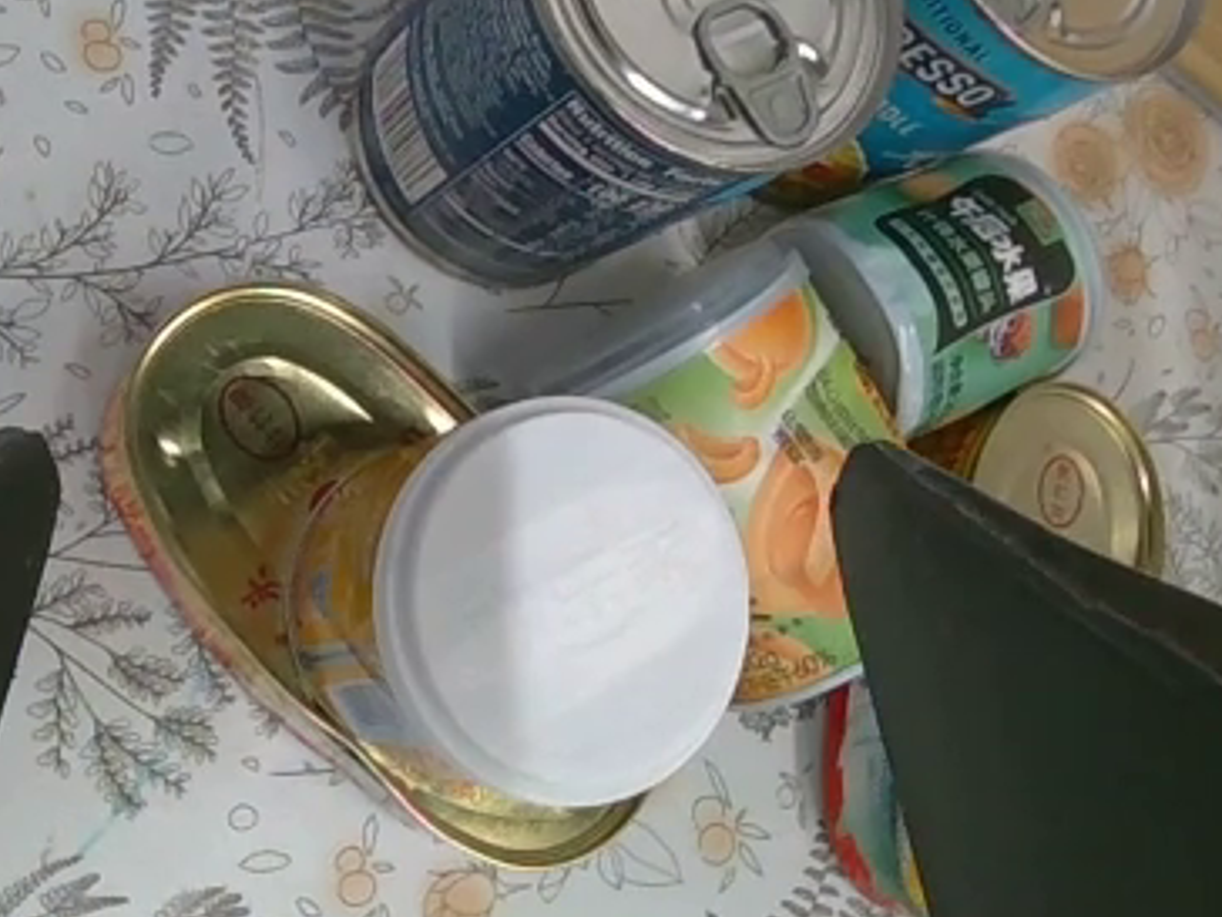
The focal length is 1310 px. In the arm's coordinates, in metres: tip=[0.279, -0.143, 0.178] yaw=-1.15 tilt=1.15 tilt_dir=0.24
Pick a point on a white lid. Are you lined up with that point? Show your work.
White lid: at (562, 609)
Spot straight below the gripper: (202, 533)
Gap right in the picture ≈ 0.044 m
Gap up in the picture ≈ -0.015 m
Picture right, in the arm's axes = (cos(yaw), sin(yaw)) = (cos(-1.15), sin(-1.15)) = (0.408, -0.913)
Picture up, in the arm's axes = (-sin(yaw), cos(yaw)) = (0.913, 0.408)
Move = gap right × picture right + gap up × picture up = 0.044 × (0.408, -0.913) + (-0.015) × (0.913, 0.408) = (0.004, -0.046) m
New position = tip + move = (0.279, -0.143) + (0.004, -0.046) = (0.283, -0.189) m
Length of the move = √(0.004² + (-0.046)²) = 0.046 m
Lined up (within 0.02 m)? 0.046 ≥ 0.02, so no
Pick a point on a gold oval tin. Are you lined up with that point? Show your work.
Gold oval tin: at (270, 387)
Spot straight below the gripper: (202, 533)
Gap right in the picture ≈ 0.013 m
Gap up in the picture ≈ 0.030 m
Picture right, in the arm's axes = (cos(yaw), sin(yaw)) = (cos(-1.15), sin(-1.15)) = (0.408, -0.913)
Picture up, in the arm's axes = (-sin(yaw), cos(yaw)) = (0.913, 0.408)
Move = gap right × picture right + gap up × picture up = 0.013 × (0.408, -0.913) + 0.030 × (0.913, 0.408) = (0.033, 0.000) m
New position = tip + move = (0.279, -0.143) + (0.033, 0.000) = (0.312, -0.143) m
Length of the move = √(0.033² + 0.000²) = 0.033 m
Lined up (within 0.02 m)? 0.033 ≥ 0.02, so no
